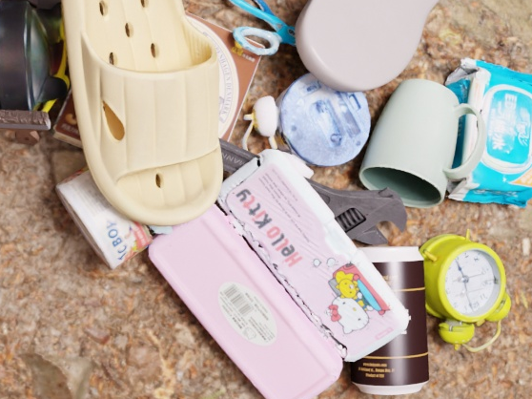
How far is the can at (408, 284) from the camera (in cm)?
80.7
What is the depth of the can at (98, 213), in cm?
72.3
